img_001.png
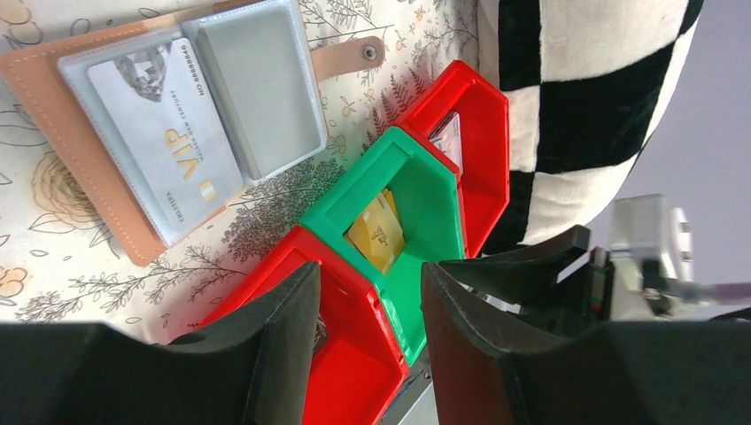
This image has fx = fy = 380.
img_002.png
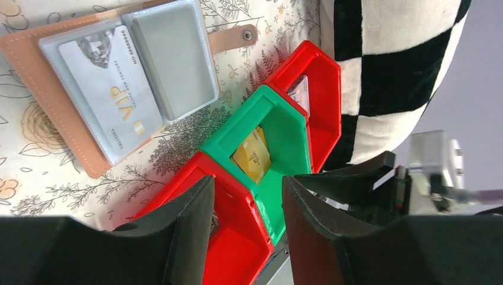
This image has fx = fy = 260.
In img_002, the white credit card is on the left.
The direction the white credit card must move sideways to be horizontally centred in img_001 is right.
